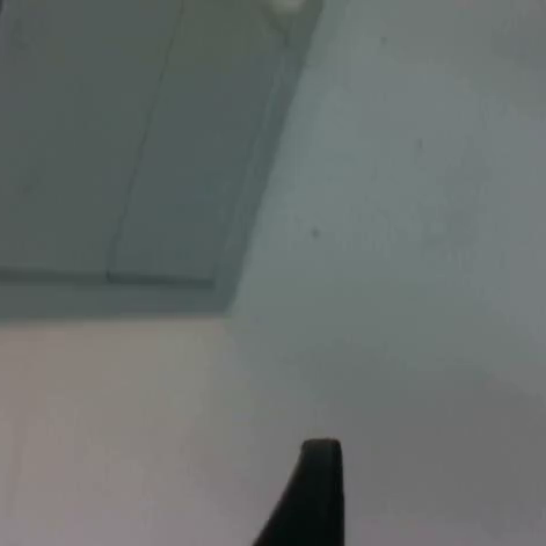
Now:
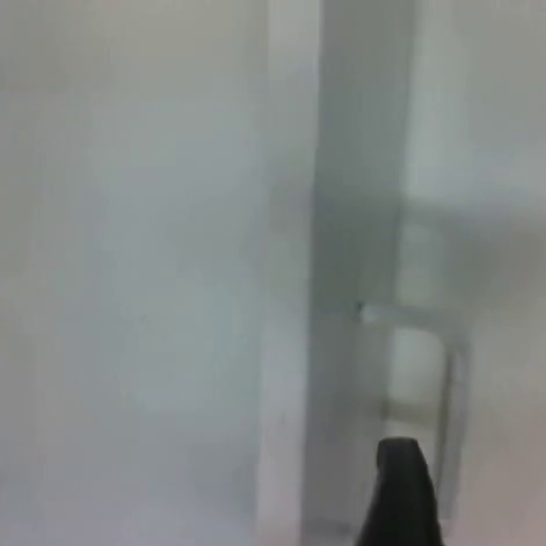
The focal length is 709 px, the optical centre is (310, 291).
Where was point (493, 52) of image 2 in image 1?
out of view
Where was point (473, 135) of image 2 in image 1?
out of view
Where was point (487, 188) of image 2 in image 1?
out of view
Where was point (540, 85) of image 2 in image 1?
out of view
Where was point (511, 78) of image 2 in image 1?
out of view
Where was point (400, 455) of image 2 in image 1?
on the gripper
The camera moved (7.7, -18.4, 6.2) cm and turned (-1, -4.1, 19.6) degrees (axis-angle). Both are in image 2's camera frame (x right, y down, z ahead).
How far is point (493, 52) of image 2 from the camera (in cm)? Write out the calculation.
Same point in image 1: out of view, so can't triangulate
Depth by eye ~ 19.3 cm
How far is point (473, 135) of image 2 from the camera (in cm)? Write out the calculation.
Same point in image 1: out of view, so can't triangulate
Depth by eye ~ 19.9 cm
